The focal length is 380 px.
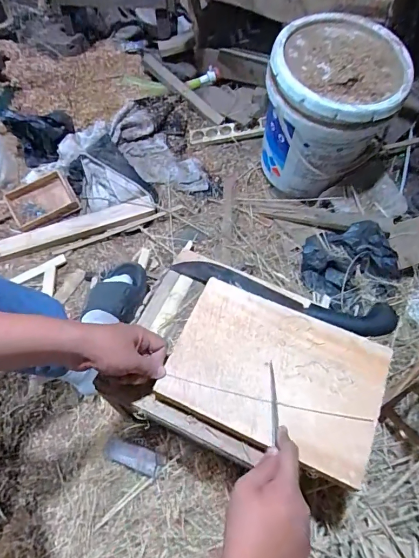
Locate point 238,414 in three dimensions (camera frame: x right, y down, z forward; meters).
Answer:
(0.039, 0.176, 0.500)

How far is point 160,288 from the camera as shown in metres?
0.634

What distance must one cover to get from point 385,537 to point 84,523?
0.499 meters

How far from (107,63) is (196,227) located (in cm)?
77.4

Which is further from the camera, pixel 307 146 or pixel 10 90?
pixel 10 90

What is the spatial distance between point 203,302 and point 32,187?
69.4cm

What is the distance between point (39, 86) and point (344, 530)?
1320 millimetres

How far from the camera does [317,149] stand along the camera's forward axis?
86.3 centimetres

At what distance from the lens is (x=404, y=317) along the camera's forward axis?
82.4 centimetres

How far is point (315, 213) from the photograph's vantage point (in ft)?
3.247

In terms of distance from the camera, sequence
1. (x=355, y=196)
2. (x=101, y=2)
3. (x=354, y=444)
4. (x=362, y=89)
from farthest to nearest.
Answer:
(x=101, y=2) > (x=355, y=196) > (x=362, y=89) > (x=354, y=444)

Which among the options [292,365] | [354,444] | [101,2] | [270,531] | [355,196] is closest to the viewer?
[270,531]

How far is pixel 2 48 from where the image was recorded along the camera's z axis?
1111 millimetres

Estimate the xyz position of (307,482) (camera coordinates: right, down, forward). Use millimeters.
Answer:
(167, 345, 651)

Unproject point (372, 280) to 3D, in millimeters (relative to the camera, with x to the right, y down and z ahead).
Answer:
(388, 2, 895)

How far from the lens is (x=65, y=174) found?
1.019 metres

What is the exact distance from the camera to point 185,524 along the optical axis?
2.116ft

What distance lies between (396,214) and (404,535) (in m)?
0.701

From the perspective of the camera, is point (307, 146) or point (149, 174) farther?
point (149, 174)

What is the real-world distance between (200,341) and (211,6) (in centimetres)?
107.2

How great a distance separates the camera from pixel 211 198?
1.066 meters

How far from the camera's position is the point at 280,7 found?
1011mm

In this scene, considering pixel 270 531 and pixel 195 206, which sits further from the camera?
pixel 195 206
